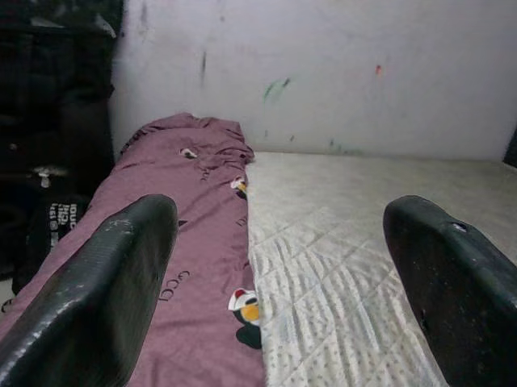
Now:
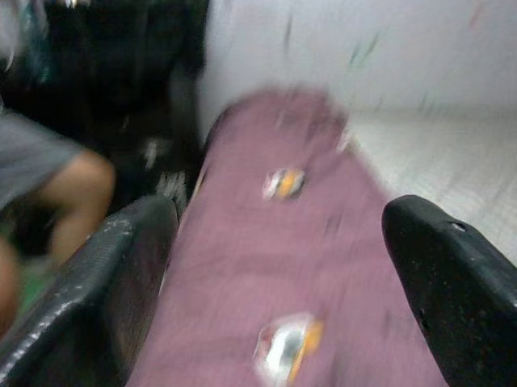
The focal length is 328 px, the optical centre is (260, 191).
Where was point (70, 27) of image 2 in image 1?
out of view
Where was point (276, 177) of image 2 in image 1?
hidden
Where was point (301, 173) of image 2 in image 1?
hidden
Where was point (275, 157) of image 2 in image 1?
hidden
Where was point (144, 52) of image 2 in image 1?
[27, 78]
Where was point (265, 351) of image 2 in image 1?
out of view
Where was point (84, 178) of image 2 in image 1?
out of view
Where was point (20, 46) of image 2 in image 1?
out of view
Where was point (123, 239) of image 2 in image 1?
on the gripper
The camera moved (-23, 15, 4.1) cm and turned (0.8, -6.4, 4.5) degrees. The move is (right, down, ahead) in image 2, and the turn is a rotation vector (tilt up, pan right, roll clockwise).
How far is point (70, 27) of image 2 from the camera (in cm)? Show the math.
In image 1: out of view, so can't triangulate
Depth ~ 93.7 cm
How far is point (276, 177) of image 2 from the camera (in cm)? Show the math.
In image 1: hidden, so can't triangulate
Depth ~ 80.8 cm
